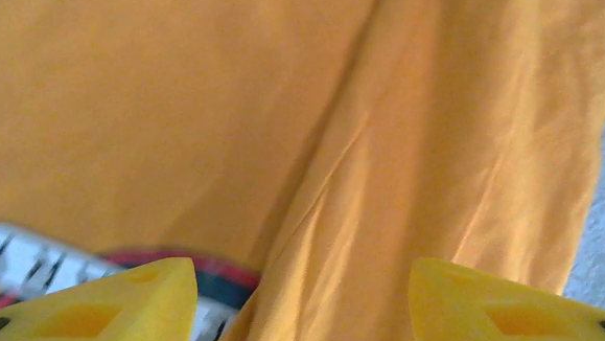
<question>Gripper needs to face the orange cloth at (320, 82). What's the shift across and up/down in mm?</question>
<answer>Needs 6 millimetres to the right and 23 millimetres up to point at the orange cloth.</answer>
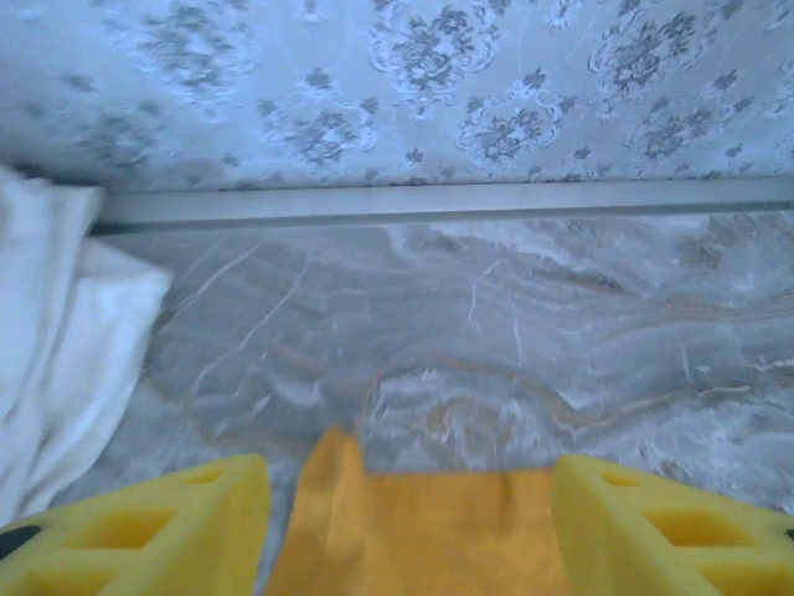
<question>Gripper needs to face the orange cloth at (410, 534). What's the shift across and up/down in mm?</question>
<answer>Needs 1 millimetre to the right and 142 millimetres down to point at the orange cloth.</answer>
